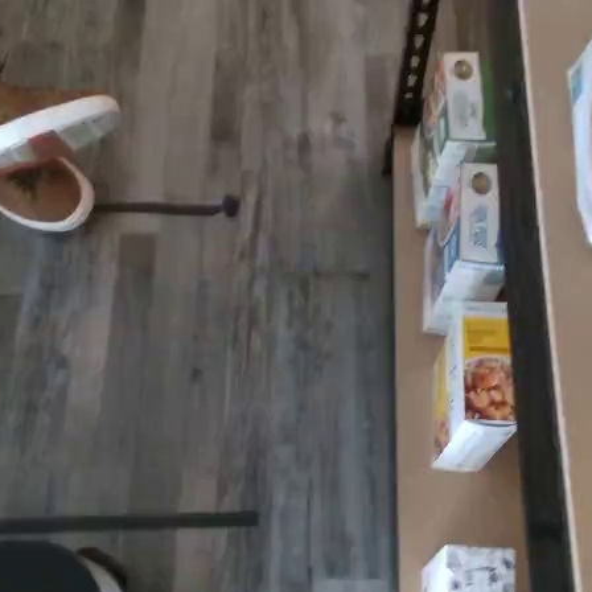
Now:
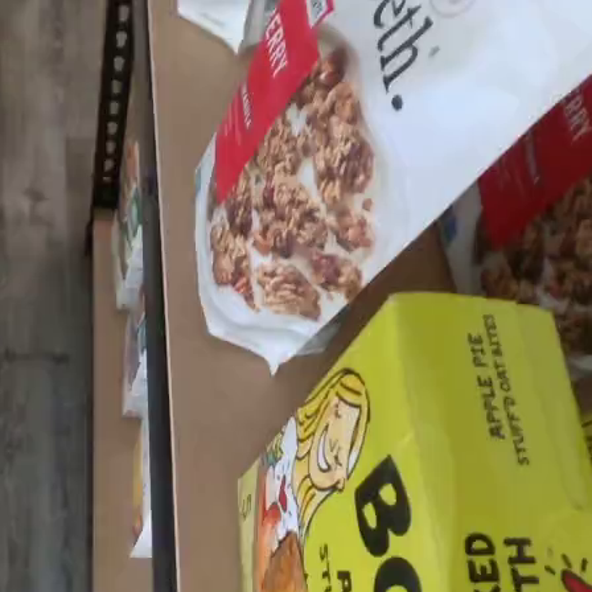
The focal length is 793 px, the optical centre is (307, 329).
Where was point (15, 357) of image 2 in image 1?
[322, 275]
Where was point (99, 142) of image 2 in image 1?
[406, 57]
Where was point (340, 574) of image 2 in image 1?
out of view
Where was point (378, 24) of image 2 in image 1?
out of view
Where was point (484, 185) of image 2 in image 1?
out of view
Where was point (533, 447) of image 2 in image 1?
out of view
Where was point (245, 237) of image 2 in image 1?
out of view
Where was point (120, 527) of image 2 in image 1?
[422, 439]
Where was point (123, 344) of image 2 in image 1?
[423, 262]
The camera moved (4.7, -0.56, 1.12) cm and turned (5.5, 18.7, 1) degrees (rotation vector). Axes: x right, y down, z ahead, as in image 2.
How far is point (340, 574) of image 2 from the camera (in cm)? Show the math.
In image 1: out of view, so can't triangulate
Estimated depth ~ 21.2 cm
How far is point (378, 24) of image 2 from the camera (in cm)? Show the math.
In image 1: out of view, so can't triangulate
Estimated depth ~ 25.7 cm
